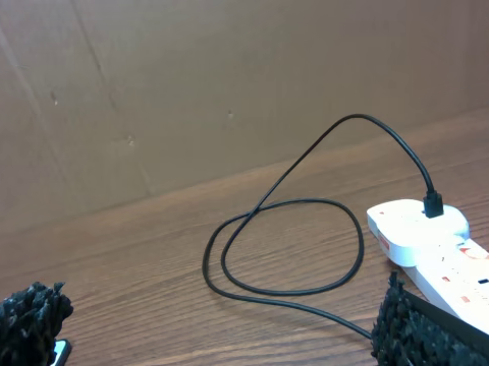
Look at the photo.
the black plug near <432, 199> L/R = right
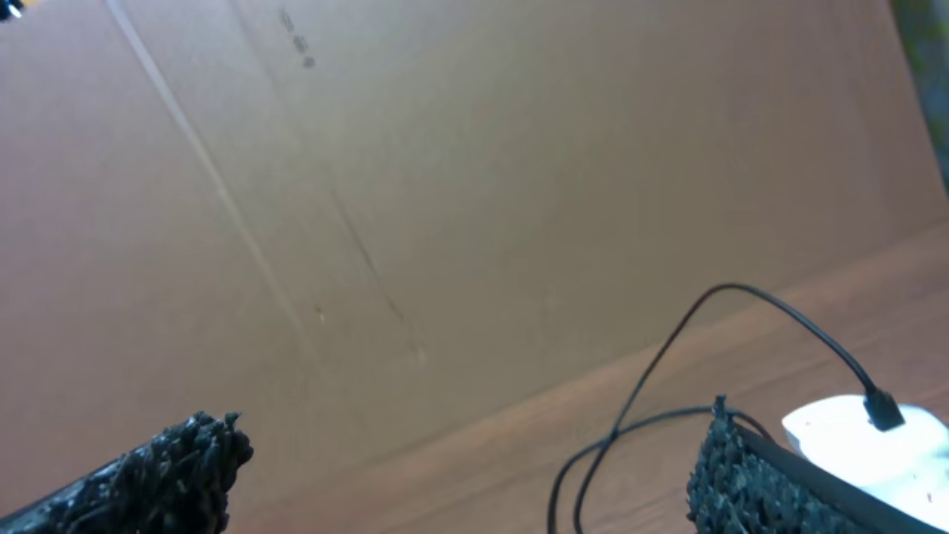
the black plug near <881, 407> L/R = right
